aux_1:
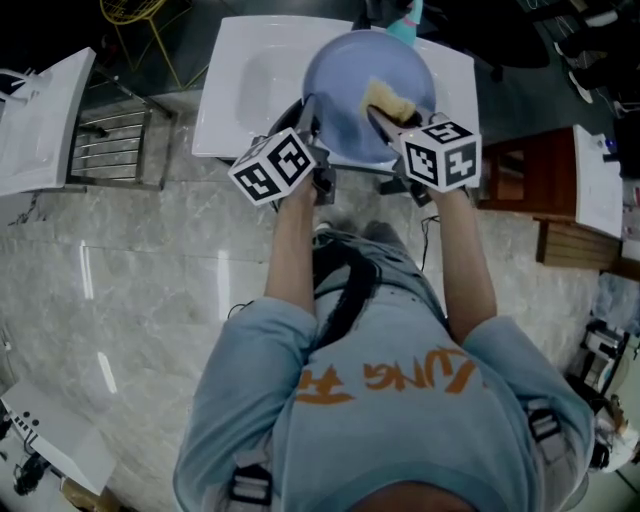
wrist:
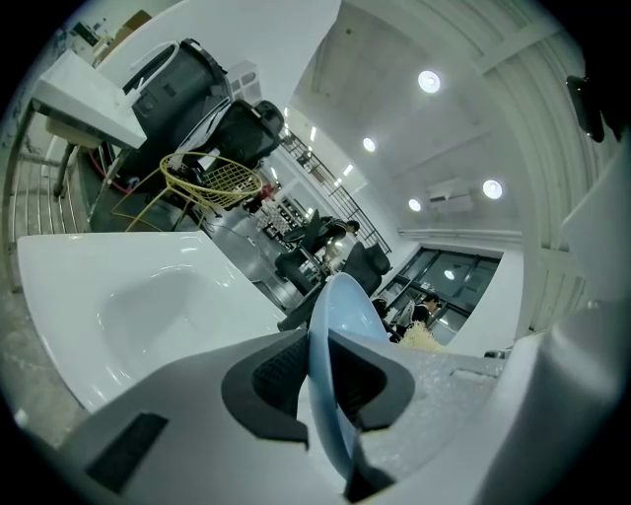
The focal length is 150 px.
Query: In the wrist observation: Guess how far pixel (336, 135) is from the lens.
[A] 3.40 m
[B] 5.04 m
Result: B
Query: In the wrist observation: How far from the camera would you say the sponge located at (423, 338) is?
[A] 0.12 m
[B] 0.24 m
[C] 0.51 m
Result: A
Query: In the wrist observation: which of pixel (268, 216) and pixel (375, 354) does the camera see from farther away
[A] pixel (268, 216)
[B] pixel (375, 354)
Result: A
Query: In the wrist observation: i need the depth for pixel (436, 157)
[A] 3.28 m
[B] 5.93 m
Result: A
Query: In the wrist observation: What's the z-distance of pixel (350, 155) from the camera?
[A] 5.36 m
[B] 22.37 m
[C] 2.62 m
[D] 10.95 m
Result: A
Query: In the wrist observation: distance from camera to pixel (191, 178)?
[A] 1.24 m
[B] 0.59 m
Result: B
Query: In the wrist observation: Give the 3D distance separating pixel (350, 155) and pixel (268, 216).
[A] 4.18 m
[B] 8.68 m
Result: A
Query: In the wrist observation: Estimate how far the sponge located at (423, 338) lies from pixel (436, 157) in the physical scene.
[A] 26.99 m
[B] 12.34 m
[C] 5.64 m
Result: C
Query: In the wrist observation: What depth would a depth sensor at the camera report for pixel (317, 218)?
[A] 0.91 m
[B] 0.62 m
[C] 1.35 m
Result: C
